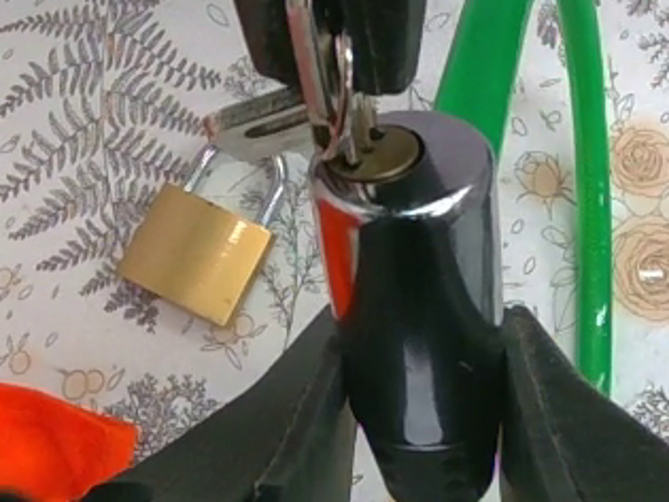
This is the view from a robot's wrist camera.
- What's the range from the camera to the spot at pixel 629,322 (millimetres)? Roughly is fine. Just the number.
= 329
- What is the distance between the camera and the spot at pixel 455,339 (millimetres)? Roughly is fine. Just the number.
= 110
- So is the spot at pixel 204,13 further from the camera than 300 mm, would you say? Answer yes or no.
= Yes.
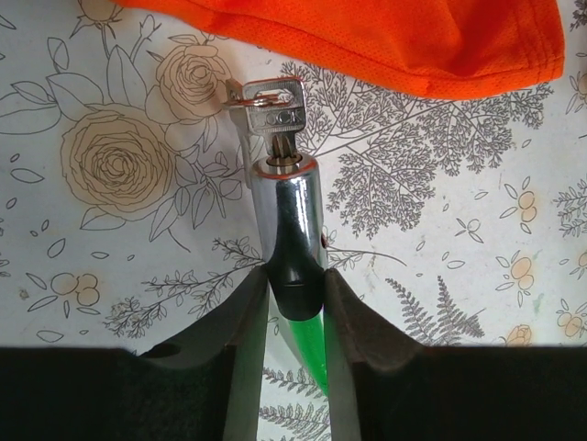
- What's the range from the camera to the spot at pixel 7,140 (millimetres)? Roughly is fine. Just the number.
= 136
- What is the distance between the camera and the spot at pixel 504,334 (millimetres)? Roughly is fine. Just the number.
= 212
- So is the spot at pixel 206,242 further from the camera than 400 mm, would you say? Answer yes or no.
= No.
